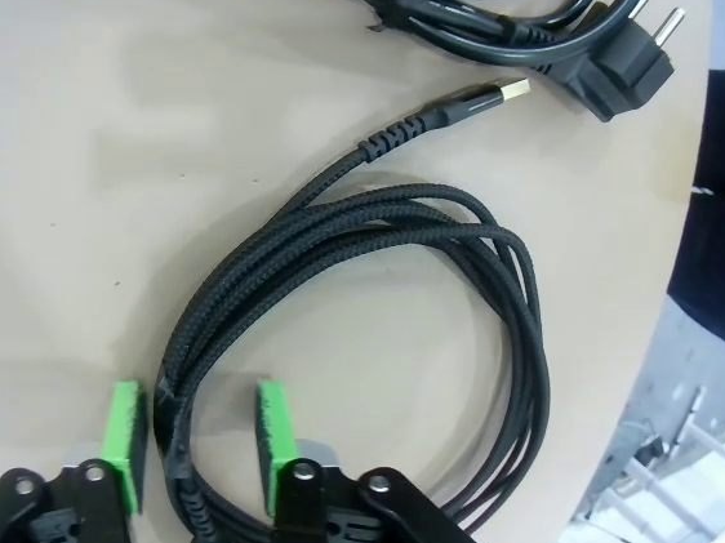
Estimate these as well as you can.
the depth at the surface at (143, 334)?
12.9 centimetres
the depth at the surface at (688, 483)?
215.0 centimetres
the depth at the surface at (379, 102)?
13.1 centimetres
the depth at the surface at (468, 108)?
12.8 centimetres
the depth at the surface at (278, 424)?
11.6 centimetres
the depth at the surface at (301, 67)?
12.0 centimetres
